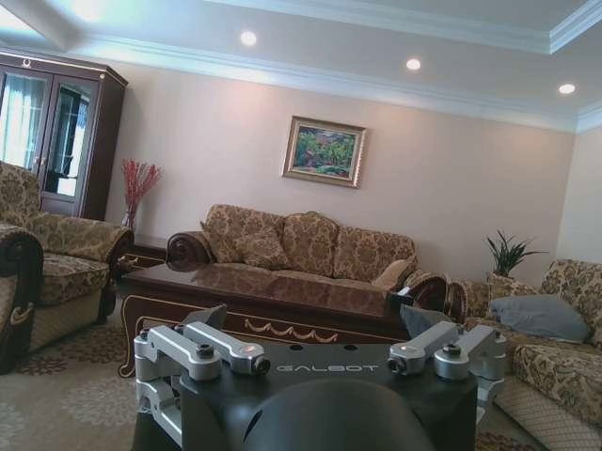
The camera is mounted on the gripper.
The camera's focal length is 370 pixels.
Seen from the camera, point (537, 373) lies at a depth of 1.7 metres.
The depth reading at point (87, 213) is 3.5 metres.
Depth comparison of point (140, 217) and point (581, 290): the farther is point (140, 217).
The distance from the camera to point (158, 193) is 3.9 metres.
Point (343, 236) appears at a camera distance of 3.6 metres.
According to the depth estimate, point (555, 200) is 3.8 metres from the camera.
